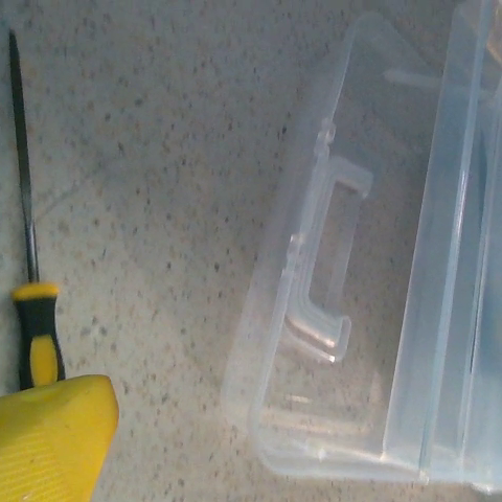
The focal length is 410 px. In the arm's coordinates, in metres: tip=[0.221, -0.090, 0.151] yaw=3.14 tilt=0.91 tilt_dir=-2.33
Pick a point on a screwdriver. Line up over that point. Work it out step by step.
Screwdriver: pixel (41, 361)
Going straight down, the gripper lands at: (128, 350)
Offset right in the picture ≈ -0.037 m
Offset up in the picture ≈ -0.001 m
Picture right, in the arm's axes = (cos(yaw), sin(yaw)) = (cos(3.14), sin(3.14)) = (-1.000, 0.002)
Picture up, in the arm's axes = (-sin(yaw), cos(yaw)) = (-0.002, -1.000)
Move = offset right × picture right + offset up × picture up = -0.037 × (-1.000, 0.002) + (-0.001) × (-0.002, -1.000) = (0.037, 0.001) m
Target = tip + move = (0.221, -0.090) + (0.037, 0.001) = (0.258, -0.089) m
Distance to move = √(0.037² + 0.001²) = 0.037 m
Lined up already (within 0.02 m)? 0.037 ≥ 0.02, so no
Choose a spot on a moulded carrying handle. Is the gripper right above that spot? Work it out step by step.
Moulded carrying handle: pixel (324, 328)
Going straight down, the gripper lands at: (128, 350)
Offset right in the picture ≈ 0.120 m
Offset up in the picture ≈ 0.007 m
Picture right, in the arm's axes = (cos(yaw), sin(yaw)) = (cos(3.14), sin(3.14)) = (-1.000, 0.002)
Picture up, in the arm's axes = (-sin(yaw), cos(yaw)) = (-0.002, -1.000)
Move = offset right × picture right + offset up × picture up = 0.120 × (-1.000, 0.002) + 0.007 × (-0.002, -1.000) = (-0.120, -0.007) m
Target = tip + move = (0.221, -0.090) + (-0.120, -0.007) = (0.101, -0.097) m
Distance to move = √((-0.120)² + (-0.007)²) = 0.120 m
Lined up (within 0.02 m)? 0.120 ≥ 0.02, so no
